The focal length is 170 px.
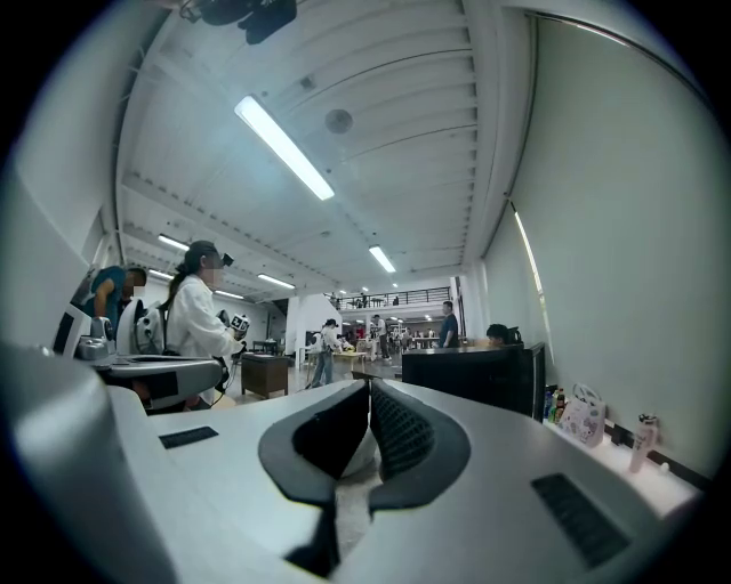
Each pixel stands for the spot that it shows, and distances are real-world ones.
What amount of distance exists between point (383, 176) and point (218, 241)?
360.5 cm

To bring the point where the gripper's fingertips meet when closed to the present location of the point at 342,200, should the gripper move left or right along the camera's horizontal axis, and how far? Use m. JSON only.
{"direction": "left", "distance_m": 0.381}

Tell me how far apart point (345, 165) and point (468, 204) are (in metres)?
1.93

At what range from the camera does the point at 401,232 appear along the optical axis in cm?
307.2

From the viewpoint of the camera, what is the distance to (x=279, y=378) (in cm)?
275.4

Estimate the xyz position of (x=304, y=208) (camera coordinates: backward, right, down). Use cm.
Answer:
(-239.9, -98.7, -130.8)

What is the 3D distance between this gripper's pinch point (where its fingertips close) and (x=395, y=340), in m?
4.72

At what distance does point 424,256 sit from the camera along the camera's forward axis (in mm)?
3870

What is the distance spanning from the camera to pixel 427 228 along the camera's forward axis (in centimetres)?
295.3

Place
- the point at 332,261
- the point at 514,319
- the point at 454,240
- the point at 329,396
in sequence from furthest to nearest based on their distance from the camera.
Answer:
the point at 332,261, the point at 454,240, the point at 514,319, the point at 329,396

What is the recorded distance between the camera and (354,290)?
4901mm

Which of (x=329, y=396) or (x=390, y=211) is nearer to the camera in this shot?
(x=329, y=396)

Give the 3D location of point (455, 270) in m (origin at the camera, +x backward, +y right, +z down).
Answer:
(-4.099, 2.193, -0.570)

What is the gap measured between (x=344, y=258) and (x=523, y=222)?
343.5 centimetres

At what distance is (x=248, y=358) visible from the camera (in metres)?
2.66

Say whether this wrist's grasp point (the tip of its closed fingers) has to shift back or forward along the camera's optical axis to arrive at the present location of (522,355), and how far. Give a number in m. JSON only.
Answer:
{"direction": "forward", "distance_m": 0.316}

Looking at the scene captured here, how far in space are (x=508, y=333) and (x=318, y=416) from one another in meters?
2.08

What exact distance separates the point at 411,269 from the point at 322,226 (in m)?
2.59

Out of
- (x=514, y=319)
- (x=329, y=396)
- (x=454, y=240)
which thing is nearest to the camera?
(x=329, y=396)

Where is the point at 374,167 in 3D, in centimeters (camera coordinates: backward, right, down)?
(-178.8, 6.3, -150.8)

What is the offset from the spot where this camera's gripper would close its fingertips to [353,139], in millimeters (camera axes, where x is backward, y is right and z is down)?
(-1331, -152, -1651)

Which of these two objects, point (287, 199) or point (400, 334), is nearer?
point (287, 199)

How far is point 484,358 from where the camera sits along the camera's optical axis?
0.50m

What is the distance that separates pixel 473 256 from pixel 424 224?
4.496 feet

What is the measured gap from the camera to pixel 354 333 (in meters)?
4.86

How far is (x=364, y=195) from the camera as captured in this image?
2.24 metres

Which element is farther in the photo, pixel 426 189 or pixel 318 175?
pixel 426 189
